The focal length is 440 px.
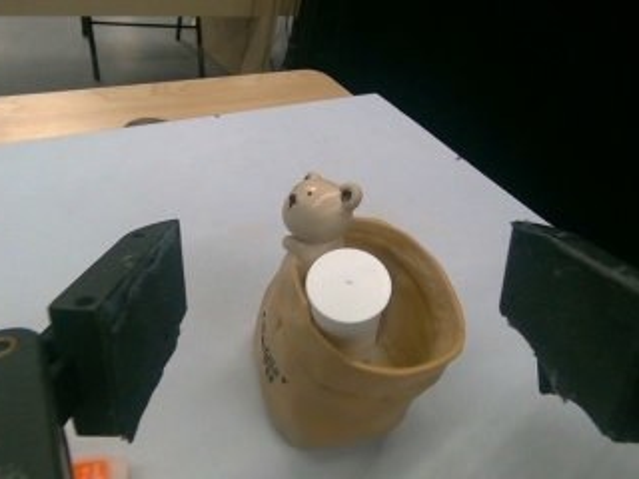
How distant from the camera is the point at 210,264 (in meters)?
0.255

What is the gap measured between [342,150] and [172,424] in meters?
0.268

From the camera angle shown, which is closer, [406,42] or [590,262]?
[590,262]

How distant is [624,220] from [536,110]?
0.272m

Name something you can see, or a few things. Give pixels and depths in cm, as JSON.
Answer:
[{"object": "cup", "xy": [346, 390], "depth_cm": 15.0}, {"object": "white cylinder", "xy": [348, 294], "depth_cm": 13.6}]

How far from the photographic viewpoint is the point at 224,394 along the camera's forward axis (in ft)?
0.661

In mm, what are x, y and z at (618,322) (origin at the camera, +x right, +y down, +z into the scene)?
(48, 13, 71)

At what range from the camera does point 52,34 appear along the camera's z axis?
1.851 meters

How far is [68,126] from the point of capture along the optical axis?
34.7cm

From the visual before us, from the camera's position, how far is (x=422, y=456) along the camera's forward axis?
0.670 ft

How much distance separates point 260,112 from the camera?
0.398 meters

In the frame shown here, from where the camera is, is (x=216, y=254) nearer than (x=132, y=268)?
No

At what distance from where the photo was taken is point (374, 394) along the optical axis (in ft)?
0.493

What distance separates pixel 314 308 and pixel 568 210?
0.932m

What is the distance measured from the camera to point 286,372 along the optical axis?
0.168m

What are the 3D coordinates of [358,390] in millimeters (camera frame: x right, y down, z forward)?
(13, 52, 149)

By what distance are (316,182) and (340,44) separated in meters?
1.246

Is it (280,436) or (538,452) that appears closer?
(280,436)
